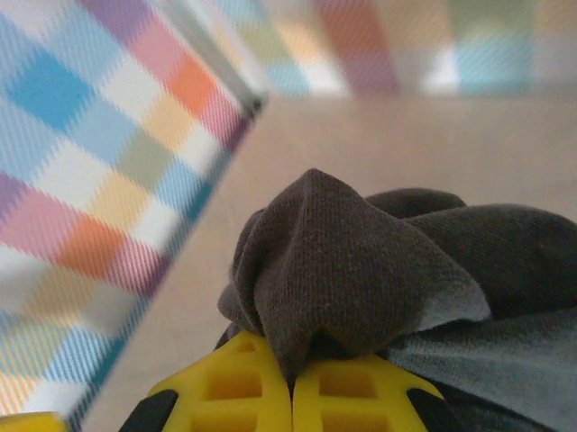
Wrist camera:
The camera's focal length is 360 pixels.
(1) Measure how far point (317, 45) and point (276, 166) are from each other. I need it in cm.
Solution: 20.7
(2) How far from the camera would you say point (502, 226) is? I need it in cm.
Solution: 8.8
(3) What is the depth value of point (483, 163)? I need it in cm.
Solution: 44.3
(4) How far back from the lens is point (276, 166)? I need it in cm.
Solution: 63.1
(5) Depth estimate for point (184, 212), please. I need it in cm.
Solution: 72.1
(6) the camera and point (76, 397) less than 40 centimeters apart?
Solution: No
